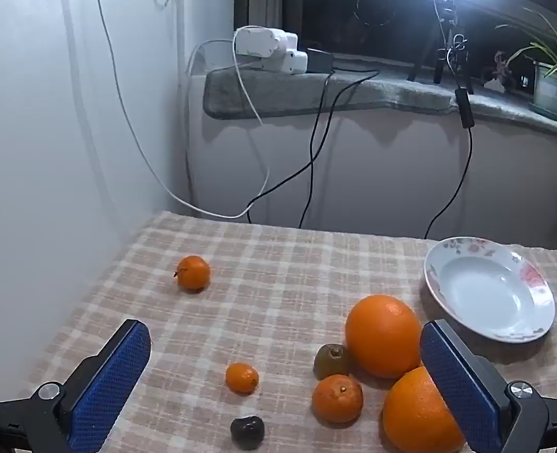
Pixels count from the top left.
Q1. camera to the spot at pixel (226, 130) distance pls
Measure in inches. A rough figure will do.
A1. 22 in

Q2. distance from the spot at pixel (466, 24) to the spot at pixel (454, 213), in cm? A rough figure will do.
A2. 94 cm

